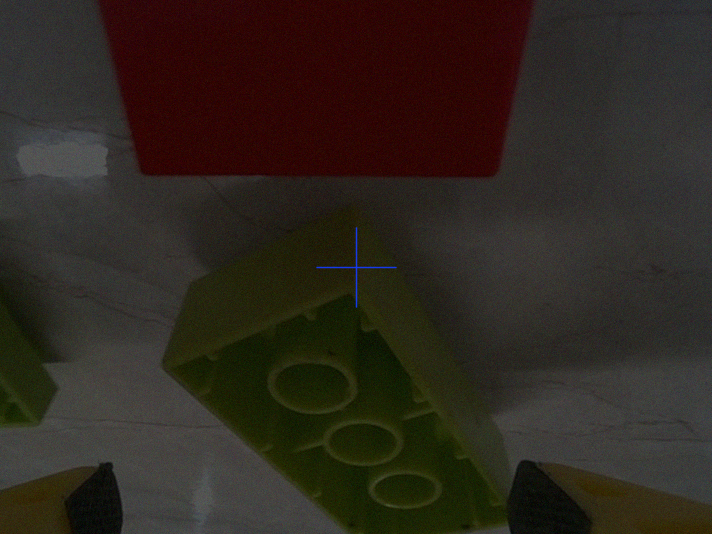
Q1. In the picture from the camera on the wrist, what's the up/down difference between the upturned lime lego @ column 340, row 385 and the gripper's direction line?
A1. up 2.4 cm

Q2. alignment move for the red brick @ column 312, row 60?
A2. left 0.1 cm, up 7.0 cm

